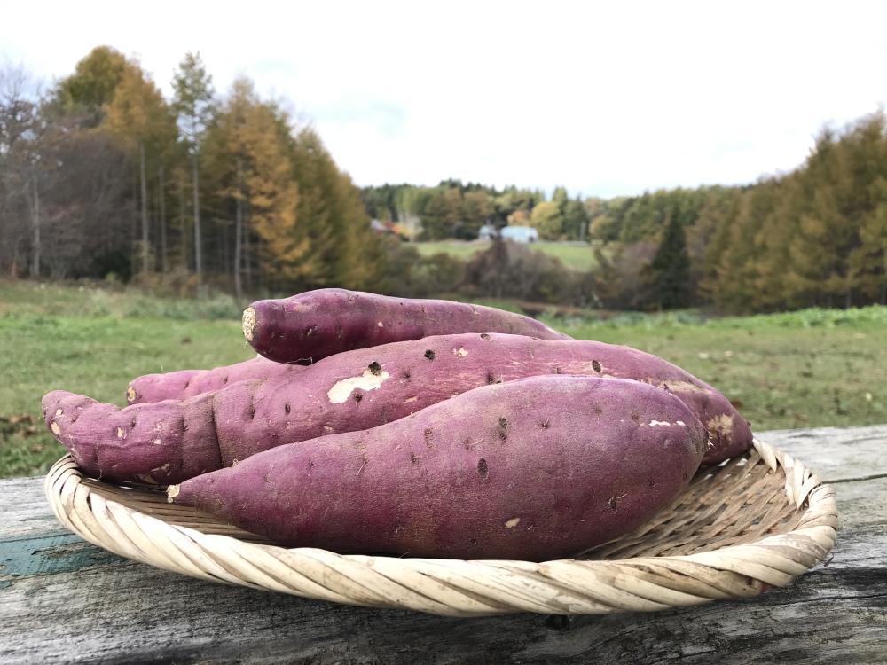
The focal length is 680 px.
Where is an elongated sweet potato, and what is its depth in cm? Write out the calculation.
Pixel: (351, 402)
Edge pixels: (53, 429), (718, 392)
Apparent size = √((718 − 53)² + (429 − 392)²) = 666 px
Real size ≈ 31.6 cm
Depth = focal length × real size ÷ apparent size = 680 × 31.6 ÷ 666 = 32.3 cm
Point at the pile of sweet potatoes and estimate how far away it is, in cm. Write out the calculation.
Pixel: (410, 433)
Edge pixels: (48, 422), (750, 438)
Apparent size = √((750 − 48)² + (438 − 422)²) = 702 px
Real size ≈ 28.8 cm
Depth = focal length × real size ÷ apparent size = 680 × 28.8 ÷ 702 = 27.9 cm
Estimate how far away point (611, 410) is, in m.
0.27
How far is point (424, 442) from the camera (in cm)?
26.4
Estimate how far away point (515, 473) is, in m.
0.25
